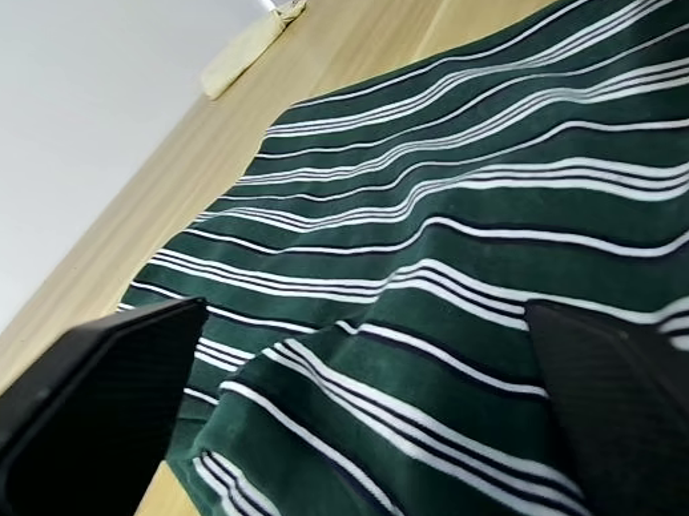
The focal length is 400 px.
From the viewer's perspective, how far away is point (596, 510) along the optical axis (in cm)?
6.9

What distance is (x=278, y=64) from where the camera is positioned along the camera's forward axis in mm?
500

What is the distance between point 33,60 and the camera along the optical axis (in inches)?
22.98

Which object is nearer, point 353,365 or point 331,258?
point 353,365

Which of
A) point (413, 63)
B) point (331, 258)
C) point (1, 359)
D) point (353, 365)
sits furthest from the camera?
point (1, 359)

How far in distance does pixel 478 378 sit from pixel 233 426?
2.90 inches

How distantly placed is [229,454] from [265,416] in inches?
0.60

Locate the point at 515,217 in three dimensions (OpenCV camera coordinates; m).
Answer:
(0.054, -0.013, 0.124)

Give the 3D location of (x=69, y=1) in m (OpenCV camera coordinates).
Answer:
(-0.404, -0.378, 0.610)

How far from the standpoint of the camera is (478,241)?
12.5 centimetres

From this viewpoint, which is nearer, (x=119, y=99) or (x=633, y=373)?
(x=633, y=373)

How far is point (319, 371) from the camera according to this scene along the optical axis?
0.11 m

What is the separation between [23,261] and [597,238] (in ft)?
2.29

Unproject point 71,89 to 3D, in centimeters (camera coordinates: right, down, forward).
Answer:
(-40.3, -24.8, 61.3)

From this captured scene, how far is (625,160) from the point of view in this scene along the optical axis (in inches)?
4.58

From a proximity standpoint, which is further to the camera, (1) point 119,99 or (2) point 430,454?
(1) point 119,99

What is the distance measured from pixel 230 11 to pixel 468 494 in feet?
2.98

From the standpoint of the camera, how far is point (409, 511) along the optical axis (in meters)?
0.09

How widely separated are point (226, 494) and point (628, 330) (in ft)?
0.36

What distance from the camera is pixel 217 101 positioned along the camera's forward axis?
1.997 ft

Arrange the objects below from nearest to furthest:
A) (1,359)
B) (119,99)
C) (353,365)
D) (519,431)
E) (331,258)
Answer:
1. (519,431)
2. (353,365)
3. (331,258)
4. (1,359)
5. (119,99)

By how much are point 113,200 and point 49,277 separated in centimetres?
14.5

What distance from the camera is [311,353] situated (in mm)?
126
